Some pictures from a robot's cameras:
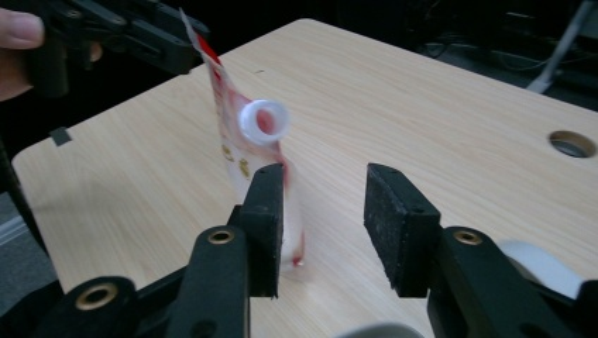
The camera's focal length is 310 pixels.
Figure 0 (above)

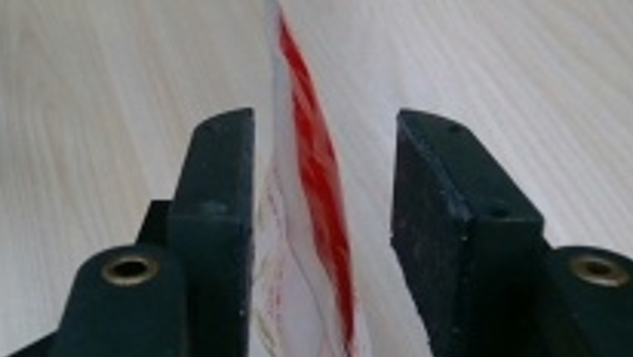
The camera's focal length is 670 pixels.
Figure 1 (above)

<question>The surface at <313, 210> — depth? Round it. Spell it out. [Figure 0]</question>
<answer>thirteen inches</answer>
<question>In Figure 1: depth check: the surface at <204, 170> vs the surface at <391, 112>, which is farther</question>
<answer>the surface at <391, 112></answer>
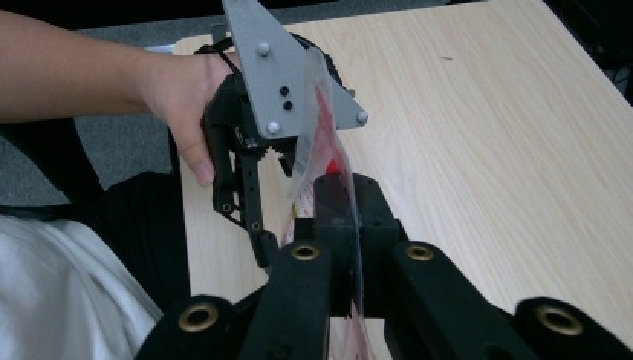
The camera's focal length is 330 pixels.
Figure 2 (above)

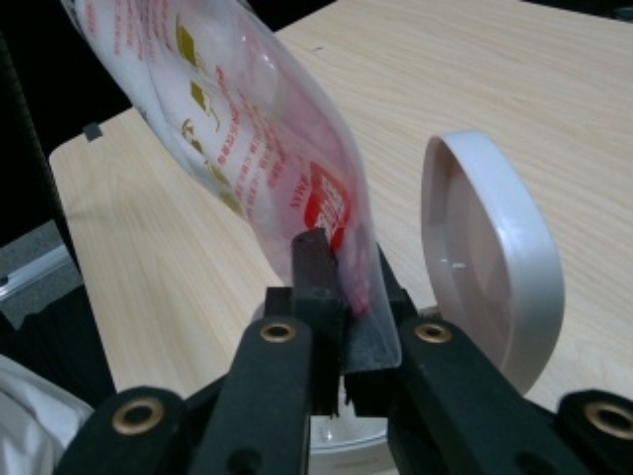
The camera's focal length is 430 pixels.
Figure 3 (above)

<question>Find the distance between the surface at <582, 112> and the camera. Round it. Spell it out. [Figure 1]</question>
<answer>fourteen inches</answer>
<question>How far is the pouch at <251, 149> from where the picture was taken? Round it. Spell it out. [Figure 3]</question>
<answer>five inches</answer>
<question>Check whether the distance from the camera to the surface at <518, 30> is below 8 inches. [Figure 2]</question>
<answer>nope</answer>
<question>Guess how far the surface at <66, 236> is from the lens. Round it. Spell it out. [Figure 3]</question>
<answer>eighteen inches</answer>
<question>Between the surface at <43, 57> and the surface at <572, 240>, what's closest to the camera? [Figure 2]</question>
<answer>the surface at <43, 57></answer>
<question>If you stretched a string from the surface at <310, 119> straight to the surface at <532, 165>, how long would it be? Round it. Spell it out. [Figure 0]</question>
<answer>eleven inches</answer>
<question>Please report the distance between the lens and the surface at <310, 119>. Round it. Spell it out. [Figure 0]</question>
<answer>seventeen inches</answer>
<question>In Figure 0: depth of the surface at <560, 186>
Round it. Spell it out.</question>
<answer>thirteen inches</answer>
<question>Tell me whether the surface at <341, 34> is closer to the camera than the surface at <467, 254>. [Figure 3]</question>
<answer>nope</answer>
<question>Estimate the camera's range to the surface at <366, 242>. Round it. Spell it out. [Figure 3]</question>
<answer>three inches</answer>
